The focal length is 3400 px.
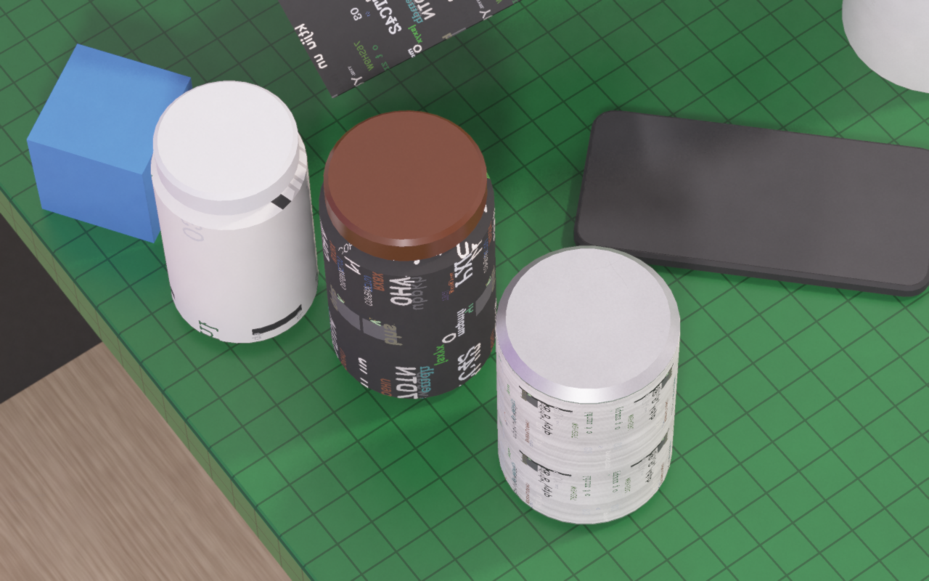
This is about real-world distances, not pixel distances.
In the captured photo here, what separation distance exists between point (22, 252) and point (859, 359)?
3.188 feet

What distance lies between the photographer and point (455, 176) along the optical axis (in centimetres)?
138.3

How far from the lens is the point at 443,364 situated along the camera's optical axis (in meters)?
1.446

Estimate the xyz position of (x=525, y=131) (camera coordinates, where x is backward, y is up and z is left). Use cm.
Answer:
(-154.5, 7.2, -2.8)

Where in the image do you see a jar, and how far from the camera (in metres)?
(409,254), 1.373 metres

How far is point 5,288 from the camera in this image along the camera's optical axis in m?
2.344

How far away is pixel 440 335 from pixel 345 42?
0.465ft

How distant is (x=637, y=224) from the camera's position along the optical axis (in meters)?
1.507

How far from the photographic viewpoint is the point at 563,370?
1350 mm

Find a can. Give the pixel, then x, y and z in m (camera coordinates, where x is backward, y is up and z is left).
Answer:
(586, 383), at (-1.347, -0.037, -0.048)

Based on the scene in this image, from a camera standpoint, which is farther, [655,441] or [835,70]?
[835,70]

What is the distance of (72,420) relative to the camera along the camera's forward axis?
2441 millimetres

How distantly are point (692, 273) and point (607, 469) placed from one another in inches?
5.58

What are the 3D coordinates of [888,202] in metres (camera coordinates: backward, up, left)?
(-1.511, 0.039, -0.188)

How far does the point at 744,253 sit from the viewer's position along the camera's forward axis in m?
1.499

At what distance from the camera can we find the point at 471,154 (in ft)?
4.554

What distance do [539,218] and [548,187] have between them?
0.017 metres
